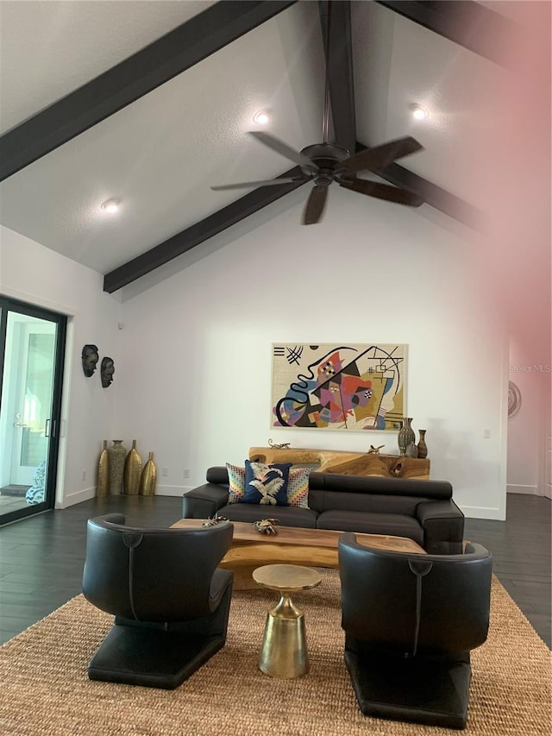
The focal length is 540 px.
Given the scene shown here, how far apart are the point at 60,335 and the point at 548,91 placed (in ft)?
17.4

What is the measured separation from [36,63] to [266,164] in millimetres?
3019

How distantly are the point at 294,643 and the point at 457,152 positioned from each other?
4.64 meters

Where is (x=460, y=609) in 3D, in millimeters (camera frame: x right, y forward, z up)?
(769, 2258, -1008)

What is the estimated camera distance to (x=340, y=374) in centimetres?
687

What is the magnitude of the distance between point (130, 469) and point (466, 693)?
5.44 meters

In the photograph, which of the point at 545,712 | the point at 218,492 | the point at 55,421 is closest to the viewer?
the point at 545,712

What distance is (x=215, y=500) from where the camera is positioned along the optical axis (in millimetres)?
4551

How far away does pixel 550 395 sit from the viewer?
27.1ft

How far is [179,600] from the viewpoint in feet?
8.15

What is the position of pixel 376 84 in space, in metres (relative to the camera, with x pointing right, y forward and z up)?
(0.93, 4.99, 2.62)

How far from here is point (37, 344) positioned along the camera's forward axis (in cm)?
592

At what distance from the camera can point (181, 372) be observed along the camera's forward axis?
728cm

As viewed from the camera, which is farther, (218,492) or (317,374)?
(317,374)

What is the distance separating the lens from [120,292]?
7434 millimetres

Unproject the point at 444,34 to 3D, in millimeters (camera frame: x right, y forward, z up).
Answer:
(1160, 3721, 2296)

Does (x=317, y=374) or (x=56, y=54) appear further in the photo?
(x=317, y=374)

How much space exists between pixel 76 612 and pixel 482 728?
2.33m

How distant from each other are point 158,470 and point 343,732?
5.39m

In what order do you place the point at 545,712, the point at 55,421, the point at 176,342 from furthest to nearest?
the point at 176,342 → the point at 55,421 → the point at 545,712

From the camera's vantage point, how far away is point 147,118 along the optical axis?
4.62 m

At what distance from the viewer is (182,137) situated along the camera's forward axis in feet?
16.5

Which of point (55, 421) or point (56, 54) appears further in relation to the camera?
point (55, 421)
